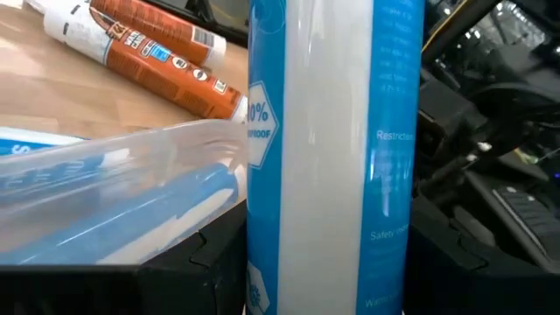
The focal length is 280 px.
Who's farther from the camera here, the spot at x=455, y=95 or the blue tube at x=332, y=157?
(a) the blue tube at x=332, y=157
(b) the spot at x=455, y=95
b
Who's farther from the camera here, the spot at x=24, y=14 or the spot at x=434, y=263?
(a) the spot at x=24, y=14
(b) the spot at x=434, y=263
a
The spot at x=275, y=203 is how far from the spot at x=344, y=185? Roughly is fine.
2 cm
